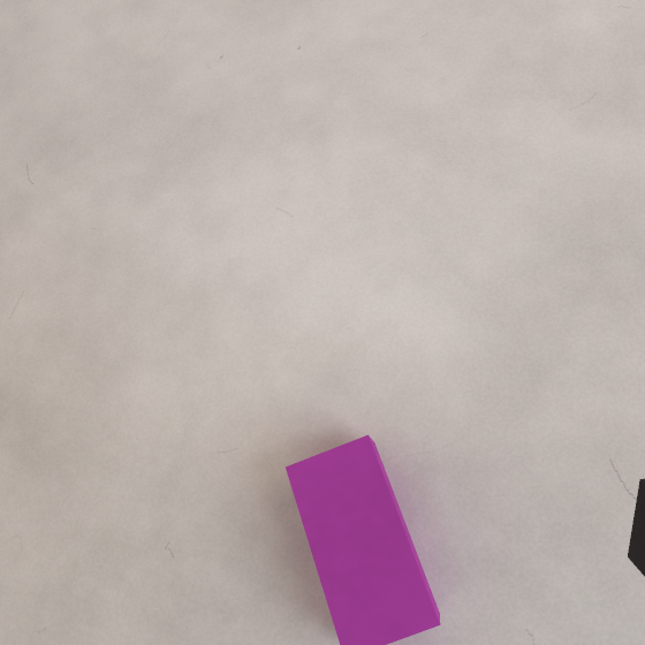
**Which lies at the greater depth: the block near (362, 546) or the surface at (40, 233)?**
The surface at (40, 233)

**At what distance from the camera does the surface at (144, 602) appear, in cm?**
14.5 cm

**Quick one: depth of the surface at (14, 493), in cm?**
16.3 cm

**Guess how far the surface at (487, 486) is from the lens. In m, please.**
0.138 m

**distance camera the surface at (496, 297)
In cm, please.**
15.4 cm

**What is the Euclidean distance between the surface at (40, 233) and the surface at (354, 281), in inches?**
4.7 in

